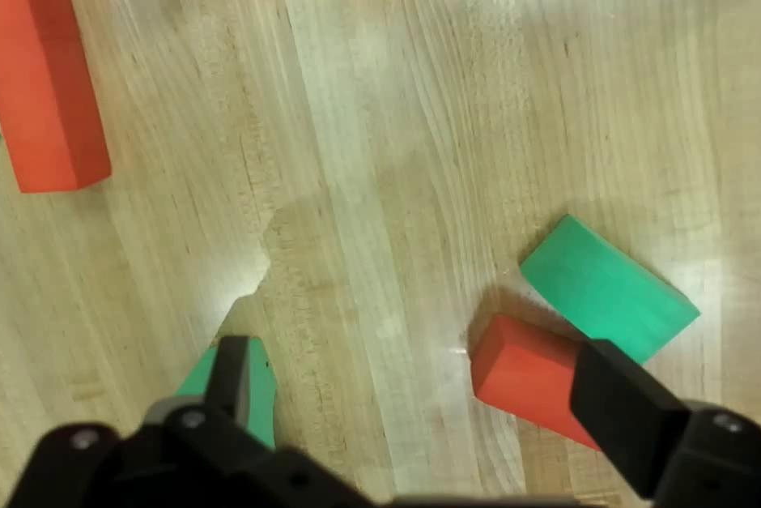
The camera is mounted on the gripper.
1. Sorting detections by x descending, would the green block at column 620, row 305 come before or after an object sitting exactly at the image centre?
Before
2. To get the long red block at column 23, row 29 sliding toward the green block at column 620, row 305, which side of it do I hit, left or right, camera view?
Left
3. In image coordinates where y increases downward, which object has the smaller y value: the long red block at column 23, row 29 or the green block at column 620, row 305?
The long red block
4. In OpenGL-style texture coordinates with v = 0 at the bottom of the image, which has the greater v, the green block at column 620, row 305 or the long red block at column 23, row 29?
The long red block
